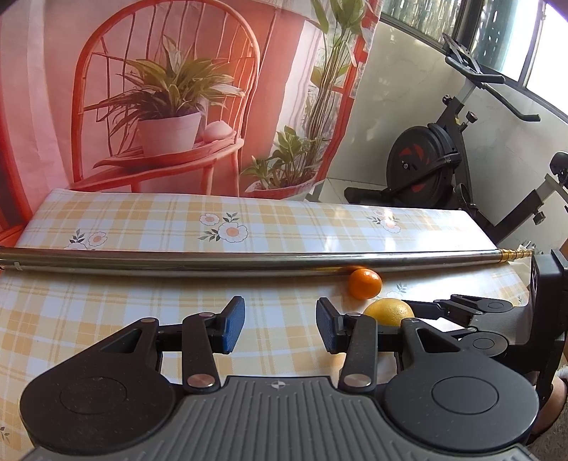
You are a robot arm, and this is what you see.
the exercise bike at <436, 156> → the long metal rod at <212, 260> length (cm):
119.2
Distance (the table at <141, 220>, the lemon at <388, 311>) (cm):
32.0
closer: the table at <141, 220> or the exercise bike at <436, 156>:
table
distance from camera to the spot at pixel <375, 218> (cm):
44.6
sensor-to-spot at pixel <430, 234> distance (cm):
44.8
front-most of the spot at pixel <468, 334>, the long metal rod at <212, 260>:
spot at pixel <468, 334>
depth separation the lemon at <388, 311> to the spot at pixel <72, 120> (cm):
7.8
the spot at pixel <171, 56> to the spot at pixel <375, 218> dist (cm):
47.2
